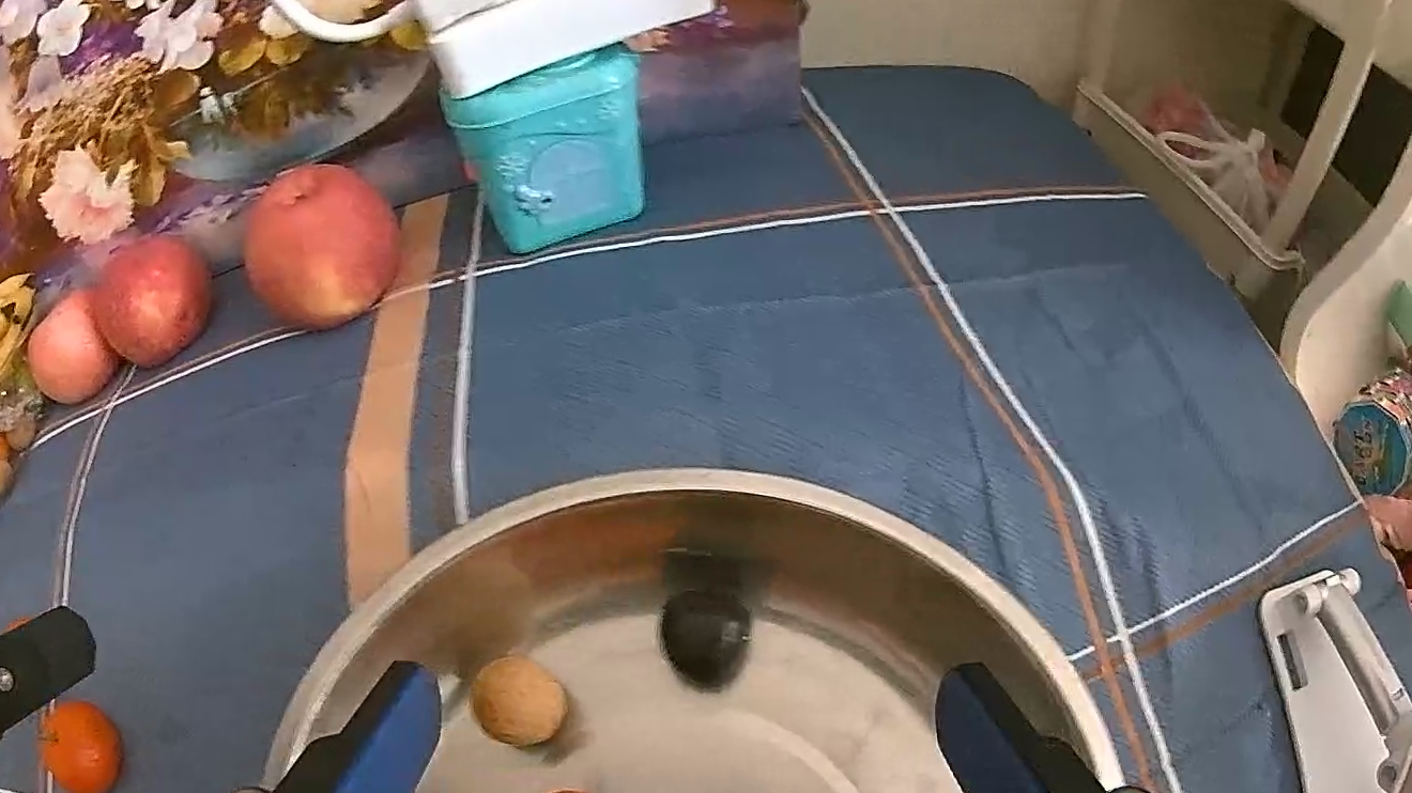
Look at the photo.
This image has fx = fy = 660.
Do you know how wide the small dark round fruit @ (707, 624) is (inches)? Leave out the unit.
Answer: 1.0
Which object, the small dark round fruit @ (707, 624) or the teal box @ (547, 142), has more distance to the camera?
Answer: teal box
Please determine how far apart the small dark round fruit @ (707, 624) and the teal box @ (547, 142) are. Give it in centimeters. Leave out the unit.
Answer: 20.2
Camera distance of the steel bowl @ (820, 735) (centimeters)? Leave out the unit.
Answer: 17.4
